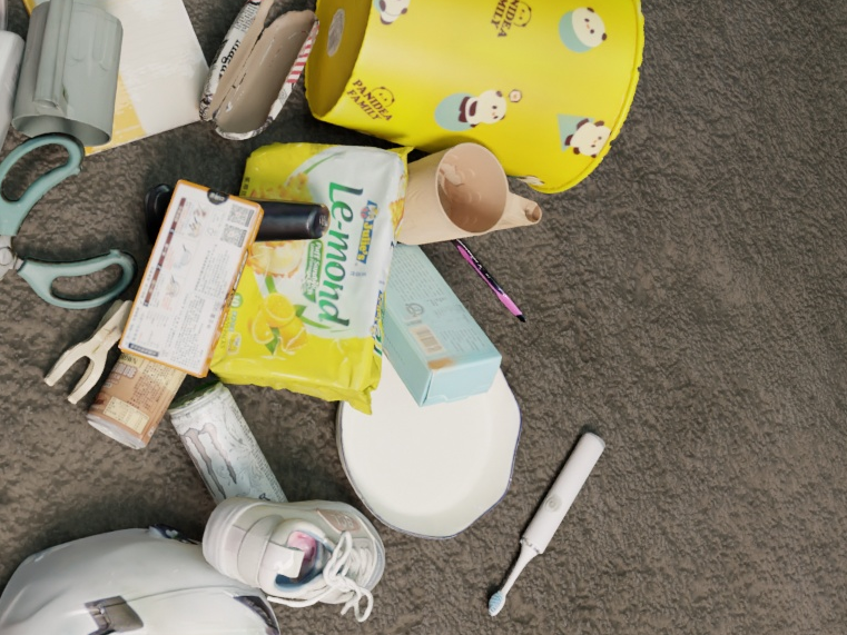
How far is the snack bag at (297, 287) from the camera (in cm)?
92.7
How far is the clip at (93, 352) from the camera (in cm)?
87.8
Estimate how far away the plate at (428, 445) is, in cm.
100.5
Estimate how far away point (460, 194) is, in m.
0.926
